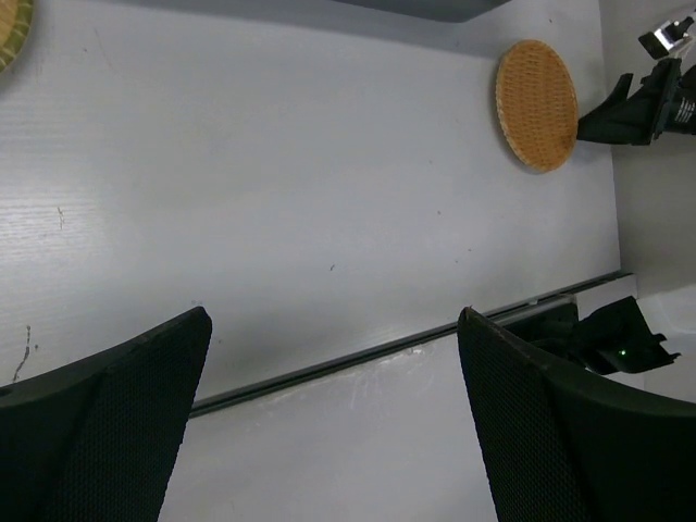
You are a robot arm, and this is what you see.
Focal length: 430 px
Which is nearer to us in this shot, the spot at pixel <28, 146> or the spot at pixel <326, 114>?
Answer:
the spot at pixel <28, 146>
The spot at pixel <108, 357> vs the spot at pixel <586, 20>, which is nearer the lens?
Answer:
the spot at pixel <108, 357>
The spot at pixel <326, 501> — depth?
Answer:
about 0.425 m
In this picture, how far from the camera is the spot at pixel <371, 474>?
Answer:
about 0.454 m
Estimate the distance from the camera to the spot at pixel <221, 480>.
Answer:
about 0.370 m
